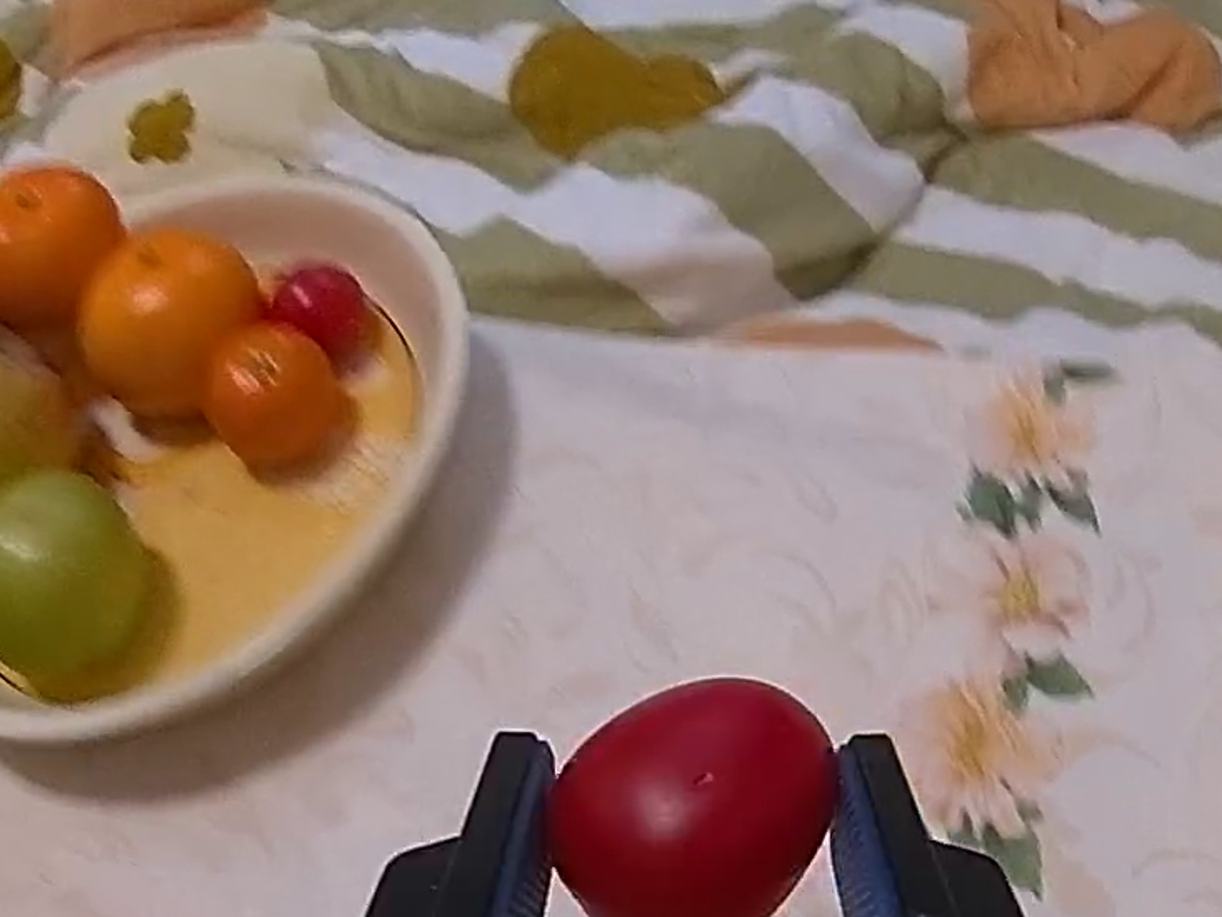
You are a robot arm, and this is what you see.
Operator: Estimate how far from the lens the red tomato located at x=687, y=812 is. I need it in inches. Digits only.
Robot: 4.0
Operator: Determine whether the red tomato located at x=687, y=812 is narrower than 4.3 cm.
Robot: yes
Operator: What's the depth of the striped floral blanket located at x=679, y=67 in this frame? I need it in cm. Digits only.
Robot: 69.5
